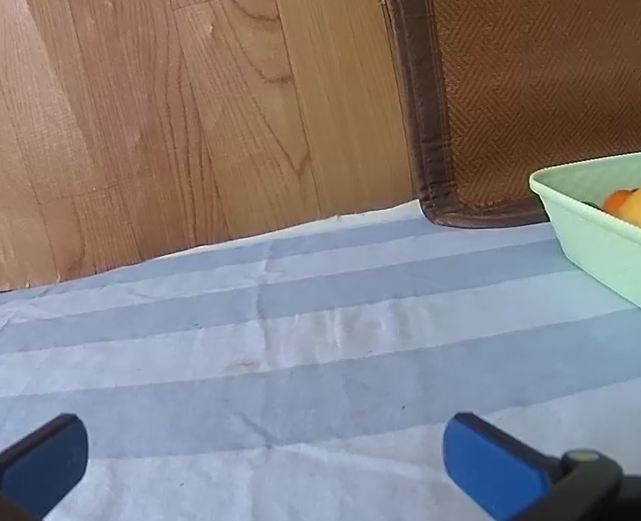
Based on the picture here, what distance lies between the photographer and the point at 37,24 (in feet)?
1.44

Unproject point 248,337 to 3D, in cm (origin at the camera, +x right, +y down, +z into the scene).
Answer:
(-4.2, 4.5, 33.1)

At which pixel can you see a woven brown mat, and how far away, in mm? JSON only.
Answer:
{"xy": [556, 44], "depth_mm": 466}

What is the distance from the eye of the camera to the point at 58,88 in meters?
0.46

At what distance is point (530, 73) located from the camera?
0.47 m

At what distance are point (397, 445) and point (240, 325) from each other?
0.15 m

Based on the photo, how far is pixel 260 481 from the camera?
21.4 centimetres

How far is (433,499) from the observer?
0.629ft

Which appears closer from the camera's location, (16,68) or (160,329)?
(160,329)

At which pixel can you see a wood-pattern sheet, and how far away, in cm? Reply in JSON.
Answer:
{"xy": [45, 59], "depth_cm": 45.2}

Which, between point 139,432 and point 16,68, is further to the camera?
point 16,68

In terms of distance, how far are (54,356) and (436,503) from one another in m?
0.27

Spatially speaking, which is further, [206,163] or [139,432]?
[206,163]

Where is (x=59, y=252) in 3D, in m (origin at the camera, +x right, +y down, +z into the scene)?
(-0.258, -0.010, 0.523)

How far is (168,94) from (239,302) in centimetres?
21.6

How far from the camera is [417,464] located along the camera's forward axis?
0.688ft

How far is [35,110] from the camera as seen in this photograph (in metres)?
0.47

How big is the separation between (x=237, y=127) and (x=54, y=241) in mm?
214

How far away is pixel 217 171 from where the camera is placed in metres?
0.51
